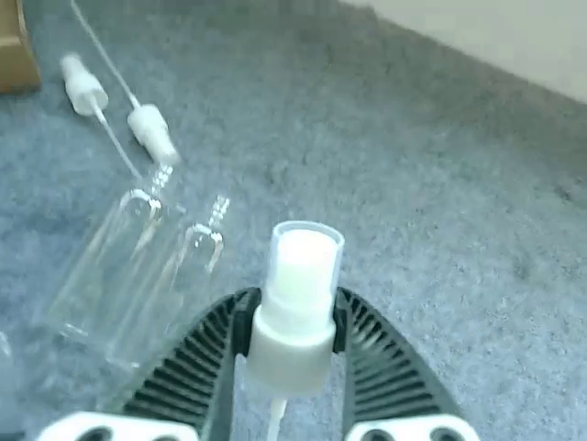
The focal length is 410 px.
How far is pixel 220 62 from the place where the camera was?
0.341 metres

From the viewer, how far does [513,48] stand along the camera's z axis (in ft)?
1.337

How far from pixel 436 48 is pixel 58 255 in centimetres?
37.7

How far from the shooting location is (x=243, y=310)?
0.377 feet

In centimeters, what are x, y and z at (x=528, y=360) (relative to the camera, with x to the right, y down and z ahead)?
(15.8, 9.8, 29.2)

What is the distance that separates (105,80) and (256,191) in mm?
140

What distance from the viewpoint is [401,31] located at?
0.412 m

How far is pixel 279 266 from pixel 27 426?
0.193 metres

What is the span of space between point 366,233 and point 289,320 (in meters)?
0.204

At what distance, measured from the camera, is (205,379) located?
0.290 ft

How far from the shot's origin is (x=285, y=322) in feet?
0.360

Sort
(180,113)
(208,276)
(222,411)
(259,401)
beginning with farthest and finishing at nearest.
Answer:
1. (180,113)
2. (208,276)
3. (259,401)
4. (222,411)

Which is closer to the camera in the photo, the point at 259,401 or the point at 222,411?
the point at 222,411

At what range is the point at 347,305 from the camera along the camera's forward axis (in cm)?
11.7

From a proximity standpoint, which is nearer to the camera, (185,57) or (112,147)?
(112,147)

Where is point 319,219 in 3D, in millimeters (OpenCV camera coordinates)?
(11, -1, 302)

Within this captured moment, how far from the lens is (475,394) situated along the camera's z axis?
272 mm

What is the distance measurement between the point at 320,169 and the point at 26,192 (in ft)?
0.650

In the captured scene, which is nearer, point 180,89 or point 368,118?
point 180,89

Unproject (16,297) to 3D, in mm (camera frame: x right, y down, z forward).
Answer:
(-163, 43, 234)

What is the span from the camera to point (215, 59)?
13.44 inches

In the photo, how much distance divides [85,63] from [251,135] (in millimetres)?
133

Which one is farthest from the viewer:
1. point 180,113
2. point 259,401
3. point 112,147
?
point 180,113
